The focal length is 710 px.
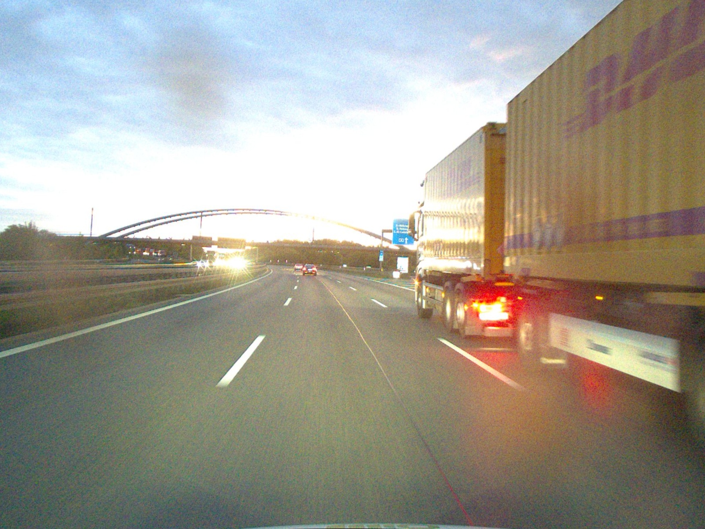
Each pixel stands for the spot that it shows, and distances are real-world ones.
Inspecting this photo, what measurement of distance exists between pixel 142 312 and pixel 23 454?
16277mm

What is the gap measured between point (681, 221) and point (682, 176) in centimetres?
34

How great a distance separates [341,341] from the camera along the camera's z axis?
14231mm

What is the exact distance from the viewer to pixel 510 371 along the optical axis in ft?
33.7

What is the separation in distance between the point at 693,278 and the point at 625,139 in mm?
1782

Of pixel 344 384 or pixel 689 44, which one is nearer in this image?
pixel 689 44

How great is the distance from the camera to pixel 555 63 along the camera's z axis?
902 centimetres

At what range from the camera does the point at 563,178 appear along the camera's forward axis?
8.78 m

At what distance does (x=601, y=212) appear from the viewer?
24.4 feet

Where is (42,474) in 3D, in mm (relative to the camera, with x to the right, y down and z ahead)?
(-2260, 1455, 5165)

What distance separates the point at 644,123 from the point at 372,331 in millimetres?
10451

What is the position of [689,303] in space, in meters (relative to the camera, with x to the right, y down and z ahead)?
(2.94, 0.32, 6.24)

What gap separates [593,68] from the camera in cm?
771

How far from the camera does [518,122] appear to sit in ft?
38.6

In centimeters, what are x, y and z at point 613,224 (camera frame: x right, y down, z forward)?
(264, -39, 722)

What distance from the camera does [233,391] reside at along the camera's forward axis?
28.3 feet

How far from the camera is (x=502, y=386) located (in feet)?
29.6

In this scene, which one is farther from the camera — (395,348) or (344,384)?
(395,348)

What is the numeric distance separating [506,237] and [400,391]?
412cm

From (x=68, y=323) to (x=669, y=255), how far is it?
14.2 m

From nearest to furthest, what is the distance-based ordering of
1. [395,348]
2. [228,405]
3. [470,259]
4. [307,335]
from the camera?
[228,405] < [395,348] < [470,259] < [307,335]

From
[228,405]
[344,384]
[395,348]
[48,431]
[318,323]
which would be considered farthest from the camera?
[318,323]

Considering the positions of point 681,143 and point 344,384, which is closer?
point 681,143
